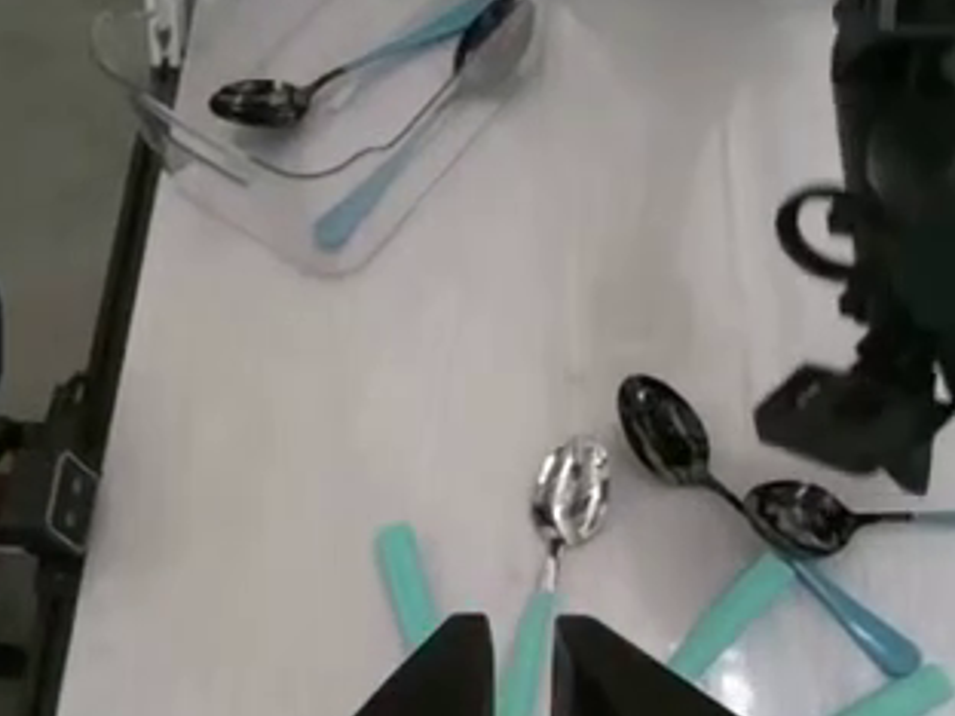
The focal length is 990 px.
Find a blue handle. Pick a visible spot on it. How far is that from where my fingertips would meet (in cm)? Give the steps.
Where the fingertips would meet: pixel (524, 655), depth ≈ 10.9 cm
Blue handle: pixel (883, 641), depth ≈ 49.7 cm
Ahead = object depth - fingertip depth = 49.7 - 10.9 = 38.8 cm
Right of the fingertips ≈ 21.9 cm
Down from the fingertips ≈ 5.9 cm
Straight-line distance = √(ahead² + right² + down²) = √(38.8² + 21.9² + 5.9²) = 44.9 cm
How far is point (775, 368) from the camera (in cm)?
55.2
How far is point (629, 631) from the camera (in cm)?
50.4
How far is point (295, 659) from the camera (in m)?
0.505
